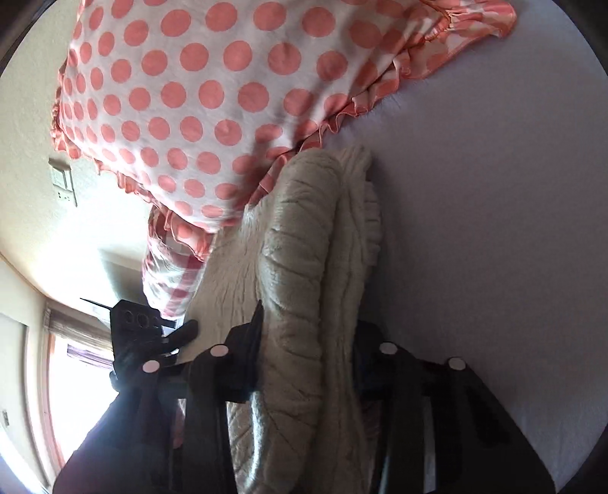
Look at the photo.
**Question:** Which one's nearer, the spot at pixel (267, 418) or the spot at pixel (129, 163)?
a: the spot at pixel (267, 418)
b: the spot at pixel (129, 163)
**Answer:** a

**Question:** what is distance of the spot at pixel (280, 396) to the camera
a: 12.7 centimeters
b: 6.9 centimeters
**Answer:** b

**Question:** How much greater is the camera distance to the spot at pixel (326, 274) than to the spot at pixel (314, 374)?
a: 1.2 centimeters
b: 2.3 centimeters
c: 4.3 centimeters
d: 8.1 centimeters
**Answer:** b

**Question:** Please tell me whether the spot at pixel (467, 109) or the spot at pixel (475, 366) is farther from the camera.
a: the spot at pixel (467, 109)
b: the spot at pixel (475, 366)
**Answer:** a

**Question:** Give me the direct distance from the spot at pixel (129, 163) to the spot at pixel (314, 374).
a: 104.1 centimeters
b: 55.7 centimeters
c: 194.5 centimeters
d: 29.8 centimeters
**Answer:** d

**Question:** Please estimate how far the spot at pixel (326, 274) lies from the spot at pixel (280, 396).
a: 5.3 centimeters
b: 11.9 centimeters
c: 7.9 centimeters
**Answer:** a

